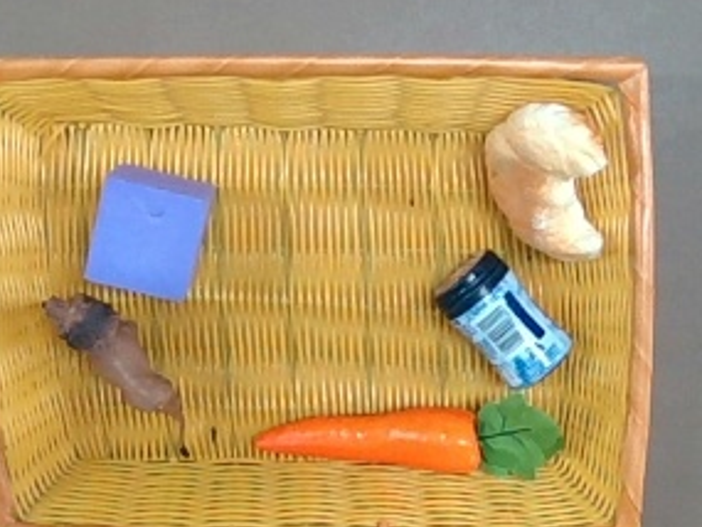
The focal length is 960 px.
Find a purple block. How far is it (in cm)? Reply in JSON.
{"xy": [149, 225], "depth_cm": 53.8}
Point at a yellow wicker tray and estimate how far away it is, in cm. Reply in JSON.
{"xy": [346, 168], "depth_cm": 59.0}
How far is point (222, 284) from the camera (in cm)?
60.4
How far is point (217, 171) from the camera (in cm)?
59.0
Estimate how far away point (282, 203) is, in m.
0.59
